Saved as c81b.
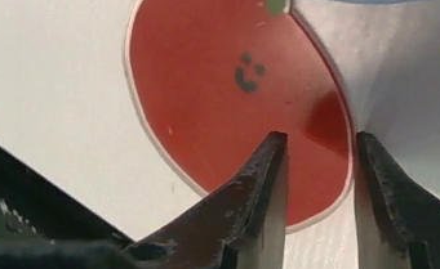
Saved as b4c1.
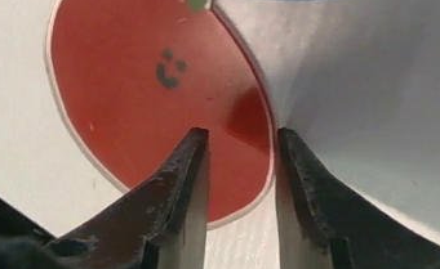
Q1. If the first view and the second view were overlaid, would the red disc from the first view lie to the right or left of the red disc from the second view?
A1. Right

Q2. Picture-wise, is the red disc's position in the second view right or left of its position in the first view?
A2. Left

